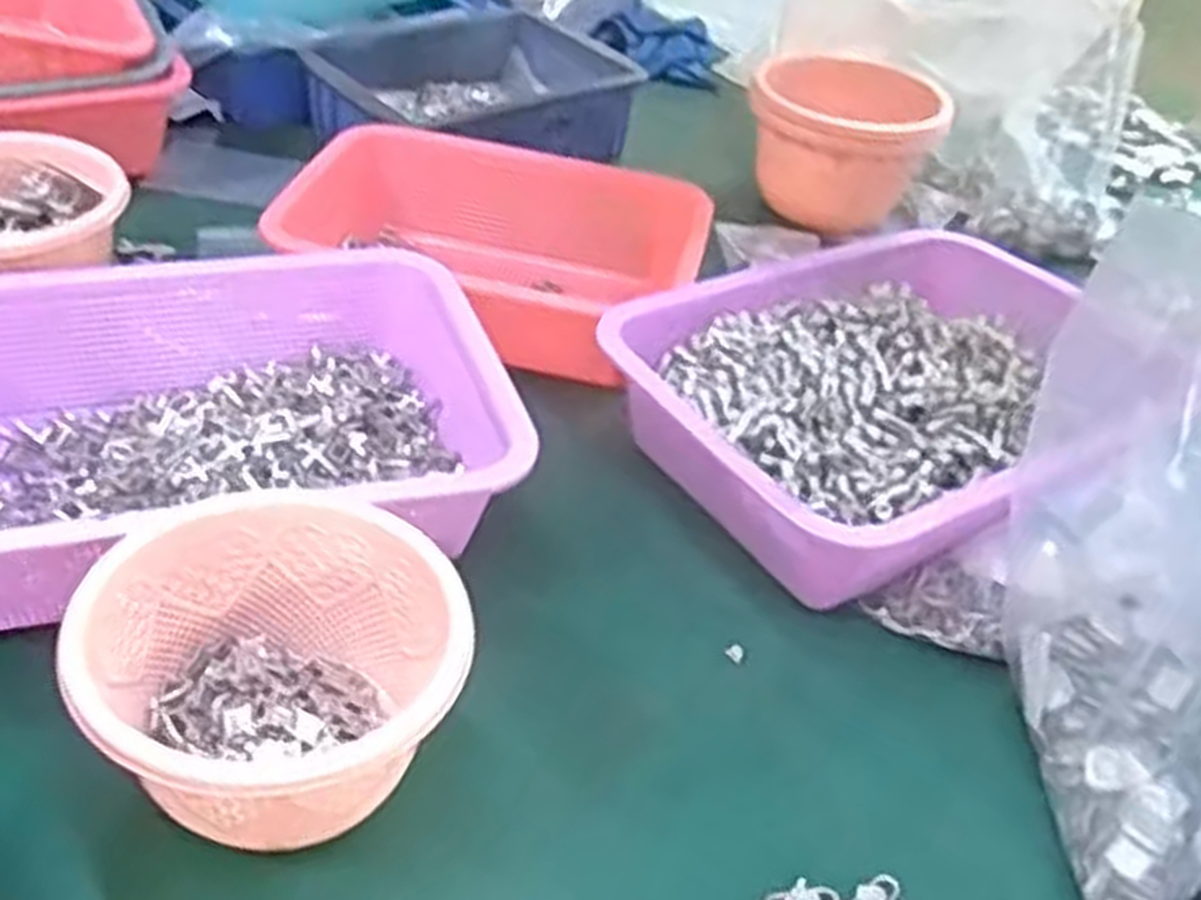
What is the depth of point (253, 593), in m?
0.422
